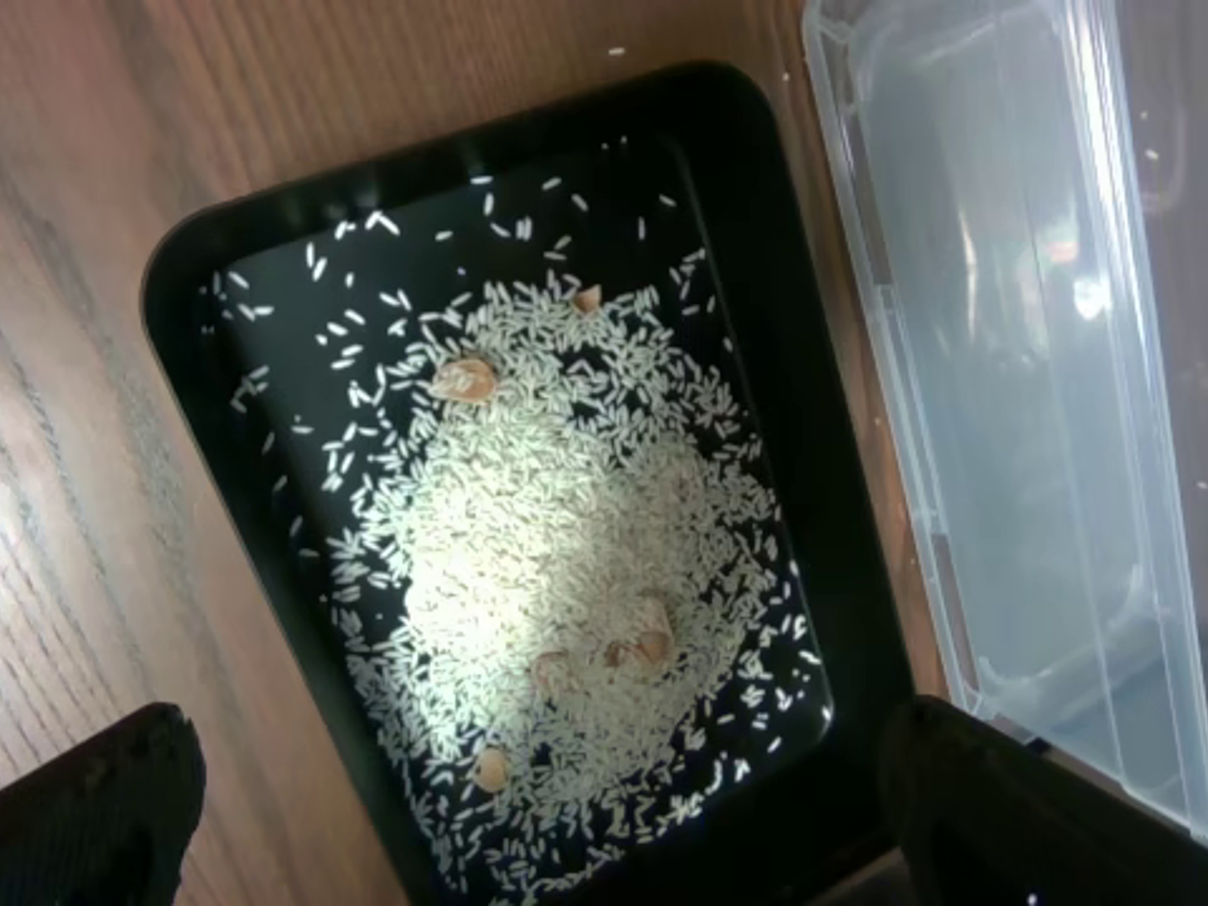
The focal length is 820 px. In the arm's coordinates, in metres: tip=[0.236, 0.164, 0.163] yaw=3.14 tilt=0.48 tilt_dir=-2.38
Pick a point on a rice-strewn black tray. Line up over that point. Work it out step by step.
Rice-strewn black tray: pixel (670, 137)
Going straight down, the gripper lands at: (339, 490)
Offset right in the image: about 0.111 m
Offset up in the image: about 0.116 m
Image right, in the arm's axes = (cos(yaw), sin(yaw)) = (cos(3.14), sin(3.14)) = (-1.000, 0.002)
Image up, in the arm's axes = (-sin(yaw), cos(yaw)) = (-0.002, -1.000)
Move = offset right * image right + offset up * image up = 0.111 * (-1.000, 0.002) + 0.116 * (-0.002, -1.000) = (-0.111, -0.116) m
Goal = tip + move = (0.236, 0.164) + (-0.111, -0.116) = (0.125, 0.048) m
Length of the move = sqrt((-0.111)^2 + (-0.116)^2) = 0.161 m
Lined up already (within 0.02 m)? 0.161 >= 0.02, so no
